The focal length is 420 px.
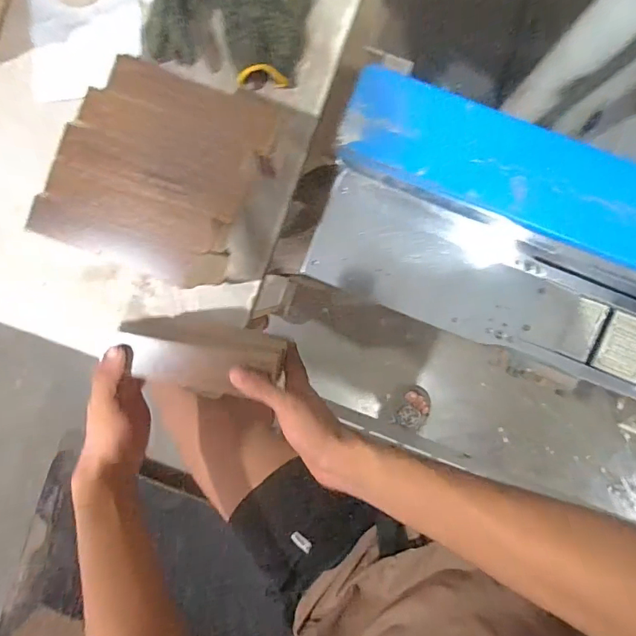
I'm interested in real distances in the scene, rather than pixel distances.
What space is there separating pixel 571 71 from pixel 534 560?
23.09 inches

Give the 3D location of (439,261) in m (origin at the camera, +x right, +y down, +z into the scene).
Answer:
(0.156, -0.074, 0.534)

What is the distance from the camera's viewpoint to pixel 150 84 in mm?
412

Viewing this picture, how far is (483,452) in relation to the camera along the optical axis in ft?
4.816

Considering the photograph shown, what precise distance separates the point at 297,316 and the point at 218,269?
94.3cm

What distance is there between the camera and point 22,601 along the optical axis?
1.496 meters

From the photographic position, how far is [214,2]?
53.1 cm

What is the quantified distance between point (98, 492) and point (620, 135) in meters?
1.175

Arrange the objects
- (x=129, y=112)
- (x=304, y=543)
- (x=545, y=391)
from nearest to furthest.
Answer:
(x=129, y=112) → (x=304, y=543) → (x=545, y=391)

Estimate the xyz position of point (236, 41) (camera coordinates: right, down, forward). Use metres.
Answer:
(-0.107, -0.364, 0.544)

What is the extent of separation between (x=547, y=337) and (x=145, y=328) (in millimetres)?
485

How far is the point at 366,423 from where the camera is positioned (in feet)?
2.211

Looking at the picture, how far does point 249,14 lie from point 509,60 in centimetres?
114.1

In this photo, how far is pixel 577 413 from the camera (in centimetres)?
143.3

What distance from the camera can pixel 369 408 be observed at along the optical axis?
4.705 ft

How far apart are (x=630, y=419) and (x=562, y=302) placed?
1.189 metres

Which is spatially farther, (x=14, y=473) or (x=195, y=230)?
(x=14, y=473)

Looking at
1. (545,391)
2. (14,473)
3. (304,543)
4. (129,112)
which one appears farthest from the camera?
(14,473)

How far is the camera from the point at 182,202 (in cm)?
42.2

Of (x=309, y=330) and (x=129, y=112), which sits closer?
(x=129, y=112)

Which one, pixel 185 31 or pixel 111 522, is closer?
pixel 111 522

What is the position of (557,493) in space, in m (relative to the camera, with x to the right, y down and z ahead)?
(0.830, 0.604, 1.461)

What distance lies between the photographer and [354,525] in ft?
1.638
